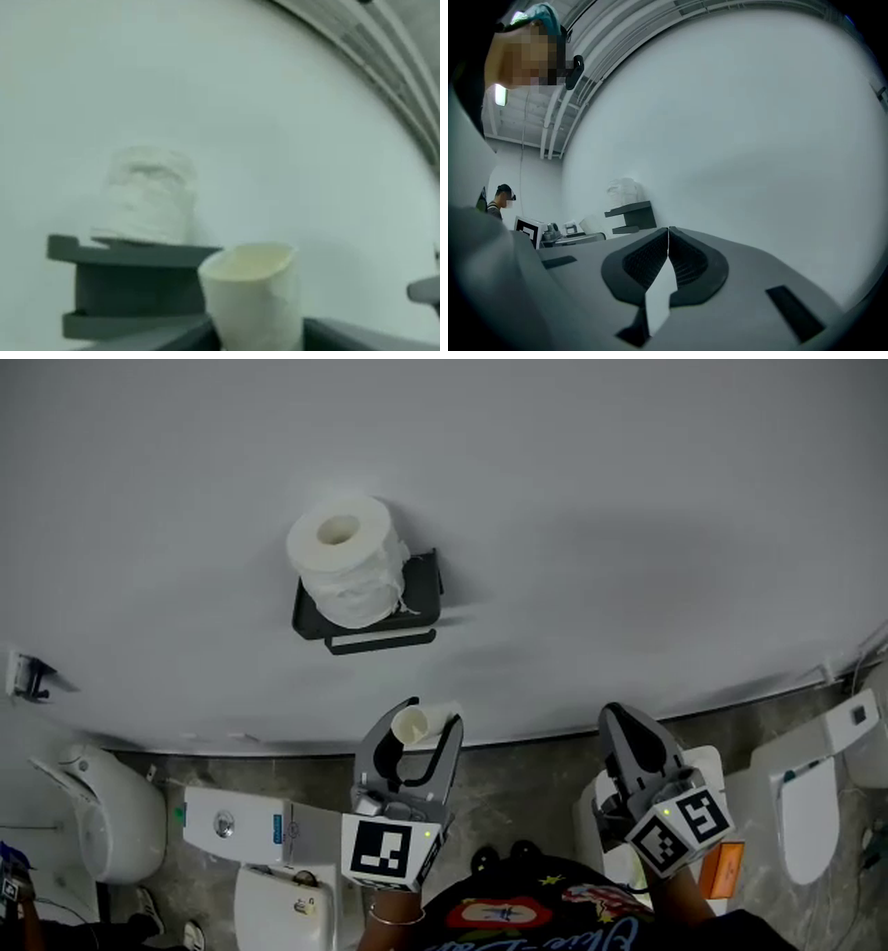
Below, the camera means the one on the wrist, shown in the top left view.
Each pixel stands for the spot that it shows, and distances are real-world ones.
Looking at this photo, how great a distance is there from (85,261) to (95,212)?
120 mm

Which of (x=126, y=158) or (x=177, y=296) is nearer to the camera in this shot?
(x=126, y=158)

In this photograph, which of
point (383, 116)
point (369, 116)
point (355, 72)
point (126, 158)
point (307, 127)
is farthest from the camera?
point (355, 72)

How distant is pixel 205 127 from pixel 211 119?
0.079 ft

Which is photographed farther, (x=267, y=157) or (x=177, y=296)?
(x=267, y=157)

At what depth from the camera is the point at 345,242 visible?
0.373 m

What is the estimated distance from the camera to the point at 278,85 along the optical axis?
549mm

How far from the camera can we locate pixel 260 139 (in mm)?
413

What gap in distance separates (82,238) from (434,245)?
1.547m

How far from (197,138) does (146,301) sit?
0.891 feet

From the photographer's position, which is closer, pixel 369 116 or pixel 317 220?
pixel 317 220

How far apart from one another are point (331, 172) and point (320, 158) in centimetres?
5.0

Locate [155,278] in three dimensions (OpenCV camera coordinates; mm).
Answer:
(-89, 128, 224)

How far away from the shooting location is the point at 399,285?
15.10 inches

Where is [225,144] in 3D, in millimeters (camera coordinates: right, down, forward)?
(9, -58, 371)

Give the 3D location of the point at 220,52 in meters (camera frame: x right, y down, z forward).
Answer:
(-0.010, -0.341, 0.518)

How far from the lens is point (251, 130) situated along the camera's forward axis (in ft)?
1.366

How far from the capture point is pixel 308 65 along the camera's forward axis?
739 mm

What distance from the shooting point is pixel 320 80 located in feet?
2.327

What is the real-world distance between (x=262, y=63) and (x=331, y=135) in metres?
0.307

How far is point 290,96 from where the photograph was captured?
54.8 cm

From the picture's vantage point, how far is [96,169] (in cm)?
27.2

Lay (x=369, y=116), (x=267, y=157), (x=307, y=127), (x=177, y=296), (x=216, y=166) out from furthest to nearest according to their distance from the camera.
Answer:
(x=369, y=116) → (x=307, y=127) → (x=267, y=157) → (x=216, y=166) → (x=177, y=296)
